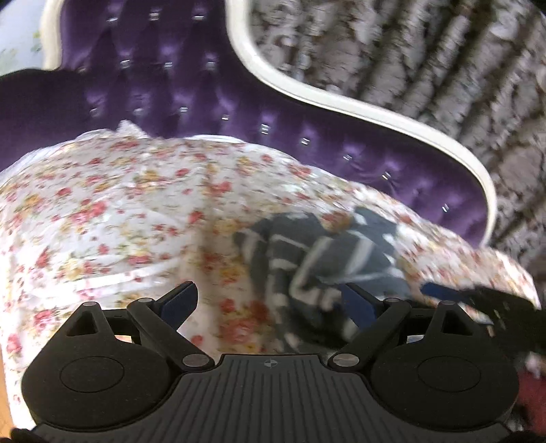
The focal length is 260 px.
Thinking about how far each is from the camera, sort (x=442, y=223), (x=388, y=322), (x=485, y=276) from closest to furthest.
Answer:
(x=388, y=322), (x=485, y=276), (x=442, y=223)

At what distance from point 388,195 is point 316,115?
0.234 m

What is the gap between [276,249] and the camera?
271 millimetres

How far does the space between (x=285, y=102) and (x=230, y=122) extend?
0.126m

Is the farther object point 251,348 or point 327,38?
point 327,38

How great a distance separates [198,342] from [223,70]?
0.512 metres

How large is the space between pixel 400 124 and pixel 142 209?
52.4 centimetres

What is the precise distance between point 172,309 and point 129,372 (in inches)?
2.30

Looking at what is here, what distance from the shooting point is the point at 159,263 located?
251 millimetres

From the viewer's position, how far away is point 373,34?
381 mm

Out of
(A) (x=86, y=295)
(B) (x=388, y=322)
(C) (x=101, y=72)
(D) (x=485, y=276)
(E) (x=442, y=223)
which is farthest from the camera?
(E) (x=442, y=223)

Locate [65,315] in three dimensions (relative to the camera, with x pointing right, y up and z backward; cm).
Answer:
(-19.7, -8.4, -17.5)

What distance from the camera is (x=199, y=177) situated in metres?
0.368

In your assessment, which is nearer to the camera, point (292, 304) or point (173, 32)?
point (292, 304)

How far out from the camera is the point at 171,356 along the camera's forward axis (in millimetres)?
61

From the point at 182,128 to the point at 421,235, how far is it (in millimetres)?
557

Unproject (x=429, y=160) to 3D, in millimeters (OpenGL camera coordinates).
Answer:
(354, 151, -472)

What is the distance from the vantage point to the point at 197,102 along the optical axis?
49.0cm

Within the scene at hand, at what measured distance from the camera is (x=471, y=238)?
0.528 m

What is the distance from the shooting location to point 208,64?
45.1 cm

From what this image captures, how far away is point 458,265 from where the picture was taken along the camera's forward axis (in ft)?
1.375

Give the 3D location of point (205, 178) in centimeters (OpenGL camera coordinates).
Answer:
(-9.7, 7.4, -37.1)

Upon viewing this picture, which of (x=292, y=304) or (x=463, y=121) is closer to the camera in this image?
(x=292, y=304)
